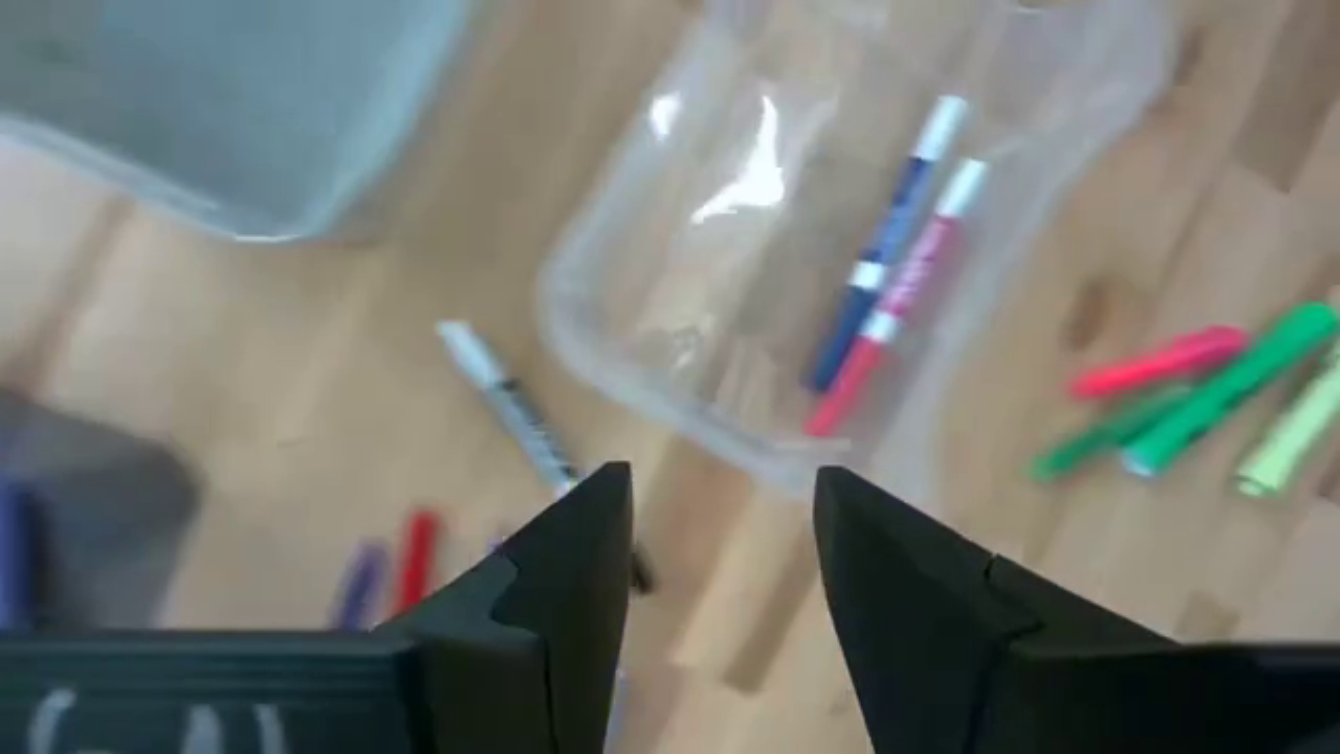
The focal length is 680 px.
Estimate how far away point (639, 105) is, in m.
0.276
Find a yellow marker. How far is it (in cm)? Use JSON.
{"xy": [1267, 470], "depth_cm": 31.5}
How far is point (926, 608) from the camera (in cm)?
7.2
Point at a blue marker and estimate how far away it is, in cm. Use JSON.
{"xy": [947, 118], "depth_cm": 29.6}
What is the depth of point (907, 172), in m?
0.294
